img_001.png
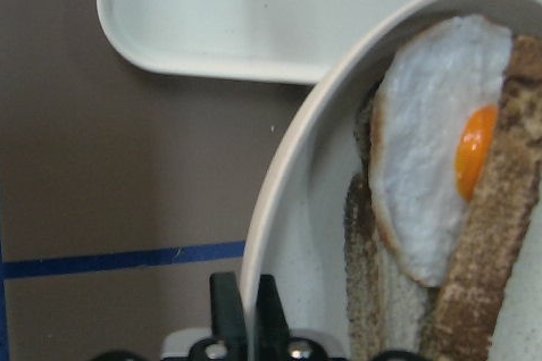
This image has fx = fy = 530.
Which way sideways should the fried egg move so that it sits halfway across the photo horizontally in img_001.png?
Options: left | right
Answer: left
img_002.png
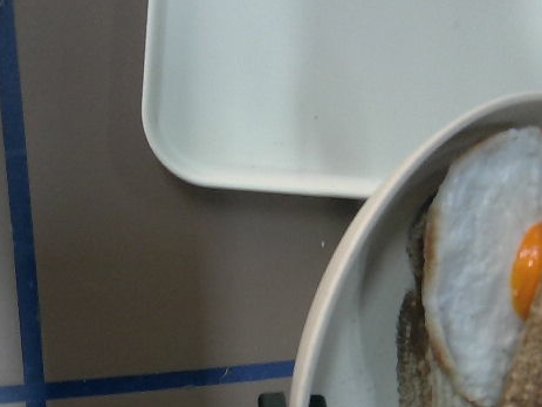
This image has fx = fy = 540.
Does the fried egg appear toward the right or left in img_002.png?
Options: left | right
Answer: right
